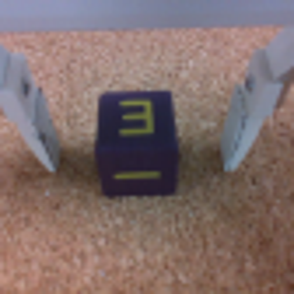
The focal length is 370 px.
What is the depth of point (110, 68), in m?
0.239
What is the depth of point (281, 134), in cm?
19.8
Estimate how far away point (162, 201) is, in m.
0.173
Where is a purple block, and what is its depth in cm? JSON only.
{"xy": [138, 148], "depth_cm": 15.1}
